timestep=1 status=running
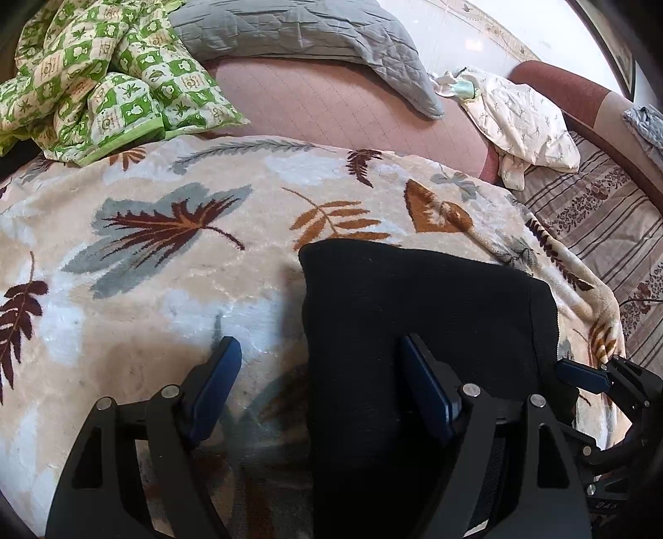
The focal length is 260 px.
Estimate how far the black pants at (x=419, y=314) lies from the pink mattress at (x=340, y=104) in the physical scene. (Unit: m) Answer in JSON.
{"estimate_m": 0.440}

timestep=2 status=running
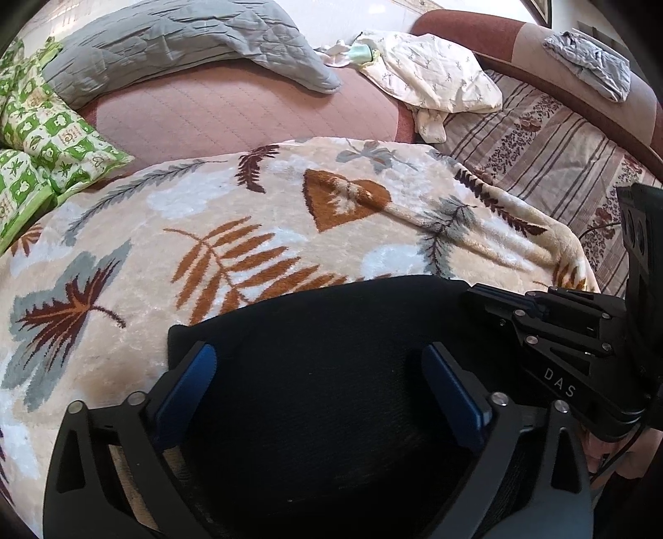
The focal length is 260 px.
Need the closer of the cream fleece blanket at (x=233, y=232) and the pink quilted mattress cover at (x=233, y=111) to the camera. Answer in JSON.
{"estimate": "cream fleece blanket"}

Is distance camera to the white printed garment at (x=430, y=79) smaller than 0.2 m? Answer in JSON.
{"estimate": false}

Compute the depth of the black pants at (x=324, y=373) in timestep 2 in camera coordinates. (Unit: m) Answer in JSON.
{"estimate_m": 0.114}

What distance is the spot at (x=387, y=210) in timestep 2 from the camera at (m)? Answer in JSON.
{"estimate_m": 0.270}

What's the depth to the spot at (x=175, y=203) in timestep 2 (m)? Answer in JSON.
{"estimate_m": 0.236}

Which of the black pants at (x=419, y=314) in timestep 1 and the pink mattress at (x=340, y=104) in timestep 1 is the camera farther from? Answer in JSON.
{"estimate": "pink mattress"}

